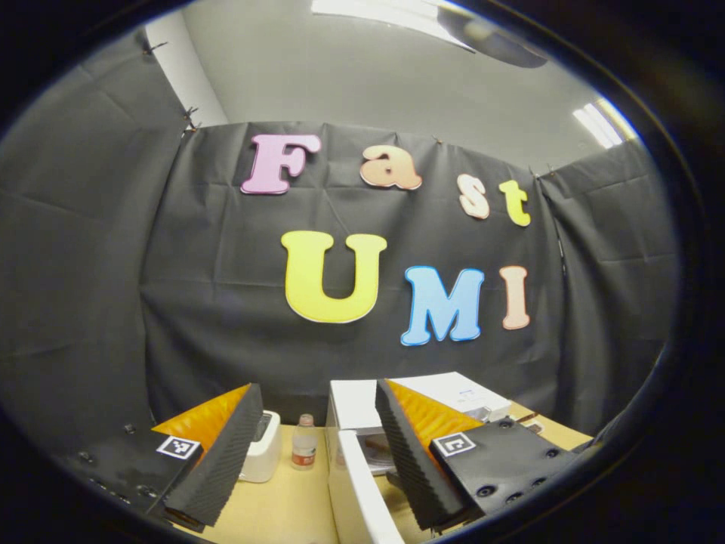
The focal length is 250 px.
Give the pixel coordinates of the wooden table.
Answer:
(281, 513)

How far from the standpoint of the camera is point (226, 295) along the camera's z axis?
67.6cm

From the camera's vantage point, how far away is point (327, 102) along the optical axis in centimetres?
181.9

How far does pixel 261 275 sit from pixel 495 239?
0.990 m

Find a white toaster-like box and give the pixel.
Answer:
(262,456)

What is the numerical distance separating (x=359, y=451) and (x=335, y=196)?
873 mm

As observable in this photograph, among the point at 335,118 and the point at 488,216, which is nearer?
the point at 488,216

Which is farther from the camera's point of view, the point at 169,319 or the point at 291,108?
the point at 291,108

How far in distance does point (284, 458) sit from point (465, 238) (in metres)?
1.097

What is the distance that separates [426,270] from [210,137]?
1128 mm

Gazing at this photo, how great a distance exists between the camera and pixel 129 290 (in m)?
0.519

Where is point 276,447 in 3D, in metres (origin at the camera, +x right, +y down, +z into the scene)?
(-0.190, 0.512, 0.430)

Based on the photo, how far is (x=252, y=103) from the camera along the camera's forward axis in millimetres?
1739

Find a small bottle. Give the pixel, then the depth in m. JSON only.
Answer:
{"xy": [304, 452], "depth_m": 0.404}

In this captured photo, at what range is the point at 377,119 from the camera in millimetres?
2049

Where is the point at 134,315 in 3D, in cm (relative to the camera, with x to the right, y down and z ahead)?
(-76.3, 17.0, 53.1)

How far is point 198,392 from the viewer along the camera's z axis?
0.617 meters

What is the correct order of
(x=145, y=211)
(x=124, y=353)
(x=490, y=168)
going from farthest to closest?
(x=490, y=168) > (x=145, y=211) > (x=124, y=353)

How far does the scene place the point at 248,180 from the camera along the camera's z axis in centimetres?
78.7

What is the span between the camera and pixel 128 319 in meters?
0.496
